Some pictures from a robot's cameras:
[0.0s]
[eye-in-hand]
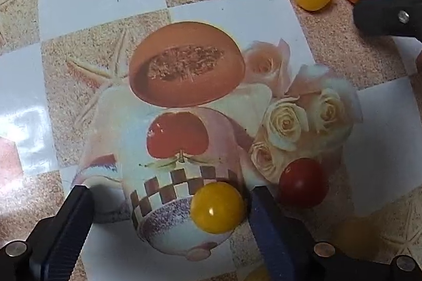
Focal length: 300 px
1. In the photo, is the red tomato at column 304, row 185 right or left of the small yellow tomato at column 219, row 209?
right
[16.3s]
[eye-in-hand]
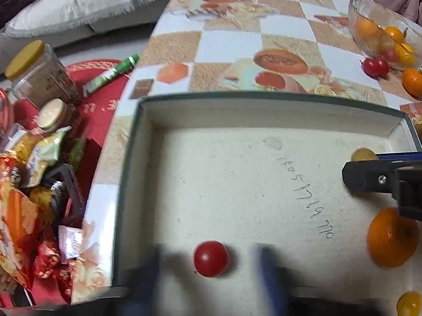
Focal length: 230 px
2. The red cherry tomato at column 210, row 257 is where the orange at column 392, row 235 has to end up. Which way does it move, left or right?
left
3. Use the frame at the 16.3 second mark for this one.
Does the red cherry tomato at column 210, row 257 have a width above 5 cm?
nope
